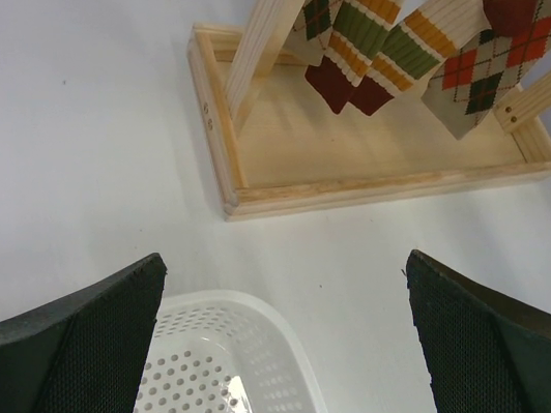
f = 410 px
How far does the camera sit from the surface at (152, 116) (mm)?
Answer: 470
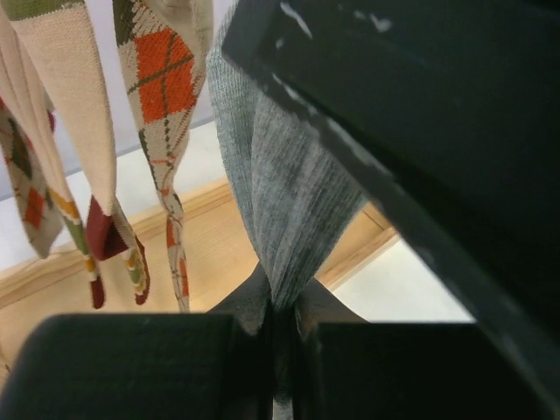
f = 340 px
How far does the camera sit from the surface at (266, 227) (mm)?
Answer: 82
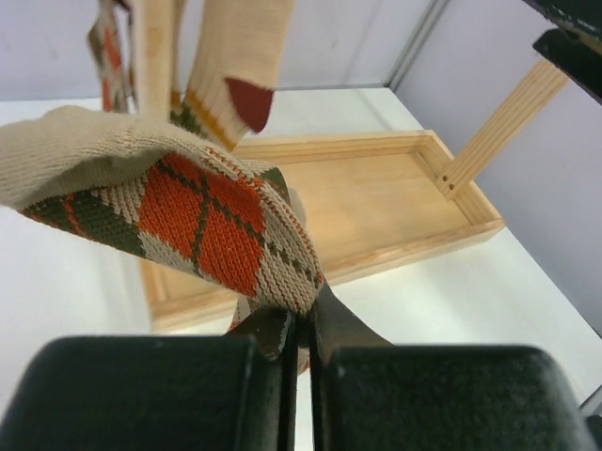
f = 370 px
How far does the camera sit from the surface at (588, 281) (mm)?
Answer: 664
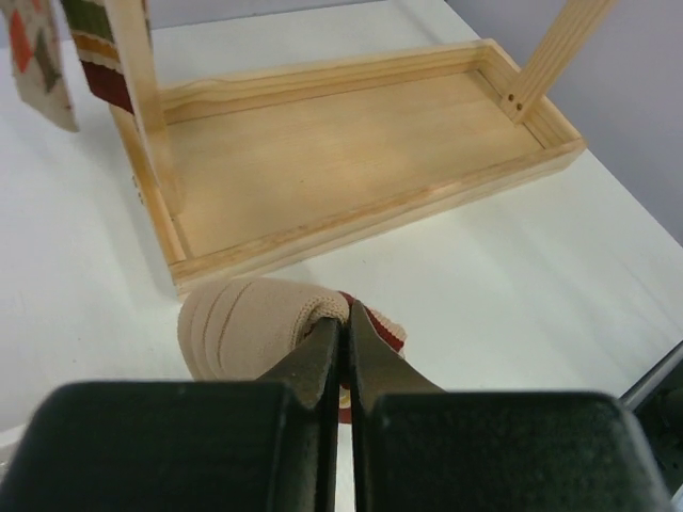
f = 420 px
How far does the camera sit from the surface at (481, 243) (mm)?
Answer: 518
